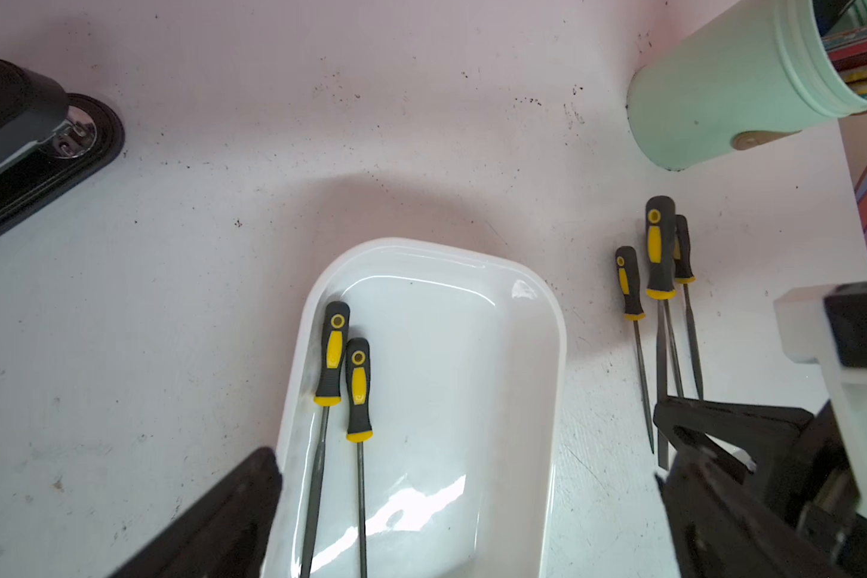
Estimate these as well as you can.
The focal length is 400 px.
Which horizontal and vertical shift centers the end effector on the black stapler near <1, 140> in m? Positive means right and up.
[-0.214, +0.046]
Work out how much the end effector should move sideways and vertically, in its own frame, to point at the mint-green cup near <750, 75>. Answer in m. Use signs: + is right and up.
[+0.199, +0.060]
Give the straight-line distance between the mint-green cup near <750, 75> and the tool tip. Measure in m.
0.321
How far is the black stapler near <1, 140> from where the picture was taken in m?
0.182
